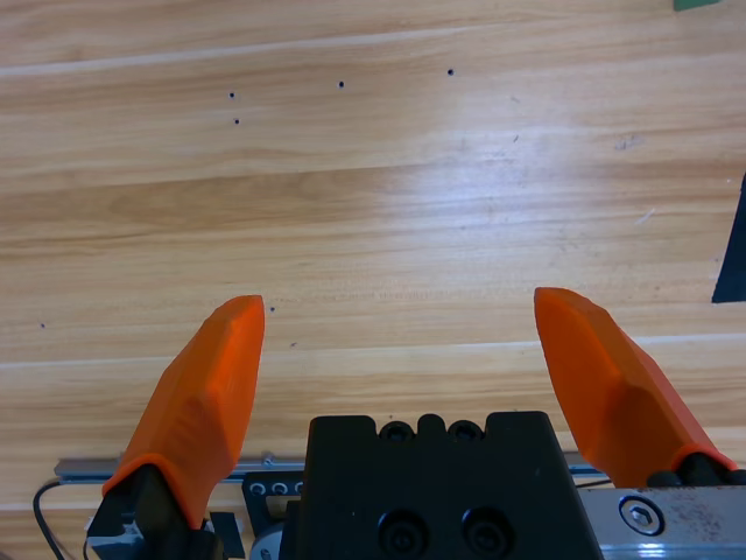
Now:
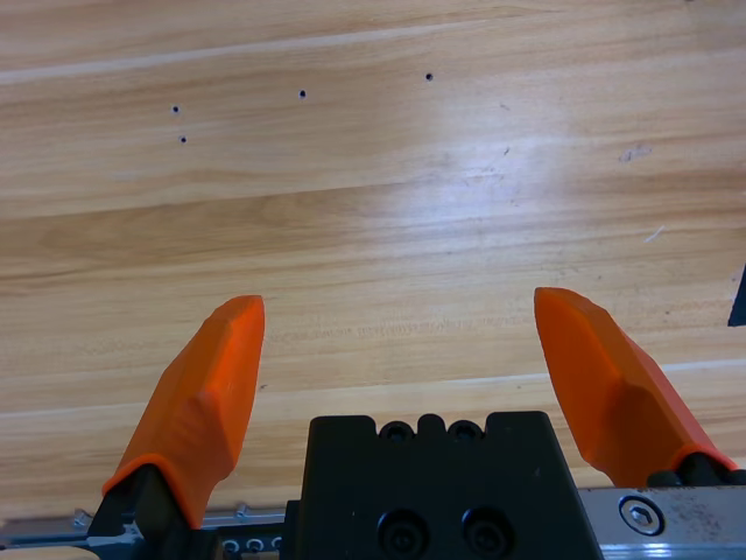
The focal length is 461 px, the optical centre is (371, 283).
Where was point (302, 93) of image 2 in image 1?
[341, 84]
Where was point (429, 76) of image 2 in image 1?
[451, 71]
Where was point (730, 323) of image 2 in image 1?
[713, 300]
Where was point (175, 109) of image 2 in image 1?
[231, 94]
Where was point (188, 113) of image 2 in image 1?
[242, 99]
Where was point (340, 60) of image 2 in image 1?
[375, 56]
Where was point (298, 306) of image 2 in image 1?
[329, 271]
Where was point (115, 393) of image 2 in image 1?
[163, 346]
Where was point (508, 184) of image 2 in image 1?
[517, 168]
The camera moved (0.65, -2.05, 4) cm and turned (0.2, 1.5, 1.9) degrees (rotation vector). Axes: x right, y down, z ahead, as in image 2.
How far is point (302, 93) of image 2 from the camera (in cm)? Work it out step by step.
Same point in image 1: (341, 84)
Lens distortion: small
Without the rotation = (341, 84) rotated by (-0.2, -1.5, -1.9) degrees = (322, 87)
Disparity in x = 322 − 302 = 20 px
Pixels from centre = 322 − 371 = -49 px
Depth = (focal length × move right − pixels from centre × move ahead) / disparity = (461 × 0.65 − (-49) × 4) / 20 = (299.65 − (-196)) / 20 = 495.65 / 20 = 24.8 cm
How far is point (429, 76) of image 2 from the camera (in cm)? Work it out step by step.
Same point in image 1: (451, 71)
Lens distortion: small
Without the rotation = (451, 71) rotated by (-0.2, -1.5, -1.9) degrees = (432, 71)
Disparity in y = 71 − 76 = -5 px, too small to triangulate
Estimated depth ≈ 24.0 cm
